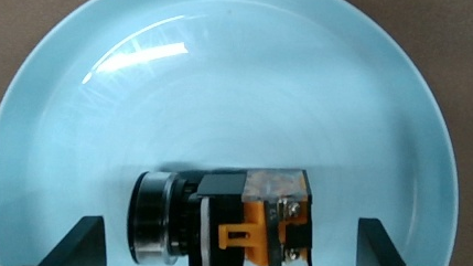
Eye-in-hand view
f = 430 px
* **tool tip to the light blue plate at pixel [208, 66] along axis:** 1.8 cm
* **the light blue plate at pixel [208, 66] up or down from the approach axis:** up
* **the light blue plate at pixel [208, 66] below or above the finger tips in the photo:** above
